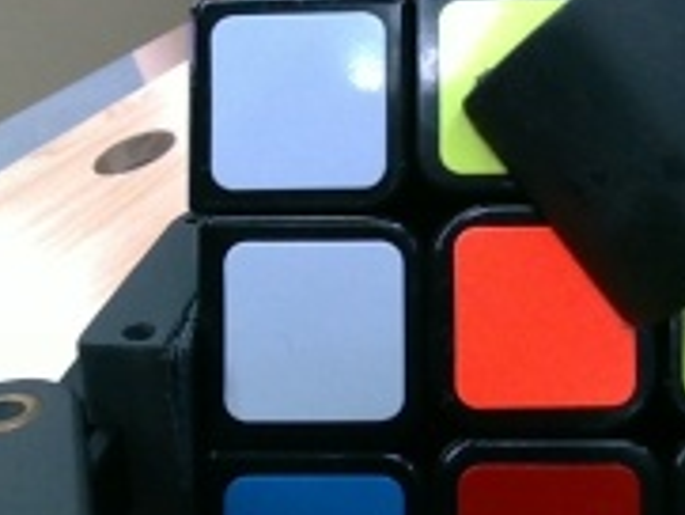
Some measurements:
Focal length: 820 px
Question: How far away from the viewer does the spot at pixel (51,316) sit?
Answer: Looks like 0.368 meters.

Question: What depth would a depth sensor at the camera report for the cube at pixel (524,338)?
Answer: Maybe 0.070 meters.

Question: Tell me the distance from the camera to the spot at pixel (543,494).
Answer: 0.070 meters, roughly.

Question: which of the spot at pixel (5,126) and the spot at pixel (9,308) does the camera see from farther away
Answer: The spot at pixel (5,126) is more distant.

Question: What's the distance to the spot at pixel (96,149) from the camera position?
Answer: It's about 0.510 meters away.

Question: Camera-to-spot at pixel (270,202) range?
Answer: Around 0.075 meters.

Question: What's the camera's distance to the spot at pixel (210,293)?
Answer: About 0.076 meters from the camera.

